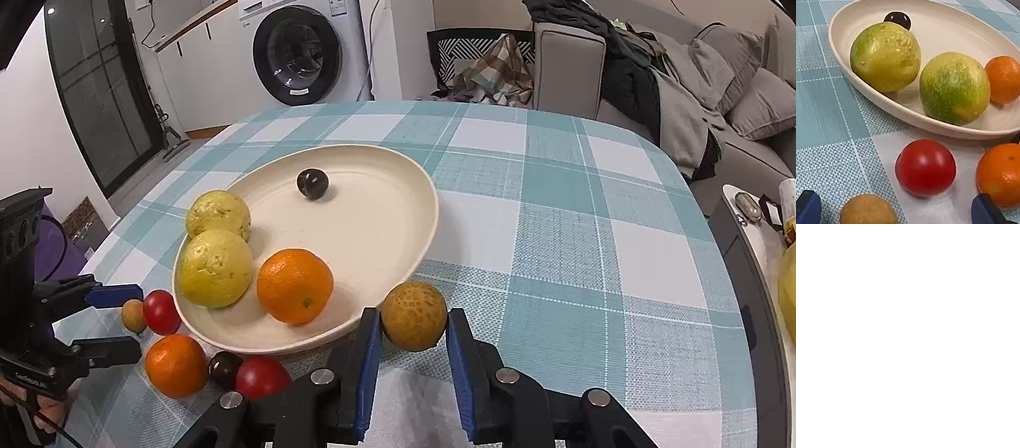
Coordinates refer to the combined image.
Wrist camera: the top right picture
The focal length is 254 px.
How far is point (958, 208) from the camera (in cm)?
14.2
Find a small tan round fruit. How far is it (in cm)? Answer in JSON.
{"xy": [868, 219], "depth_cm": 10.3}
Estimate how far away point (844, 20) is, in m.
0.21
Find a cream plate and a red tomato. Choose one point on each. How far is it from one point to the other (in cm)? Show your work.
Cream plate: pixel (944, 18), depth: about 27.4 cm
Red tomato: pixel (925, 168), depth: about 12.2 cm
Gap across the image: about 15.4 cm
Depth gap = 27.4 - 12.2 = 15.2 cm
Total distance = sqrt(gap across the image^2 + depth gap^2) = sqrt(15.4^2 + 15.2^2) = 21.6 cm
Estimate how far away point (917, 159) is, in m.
0.12
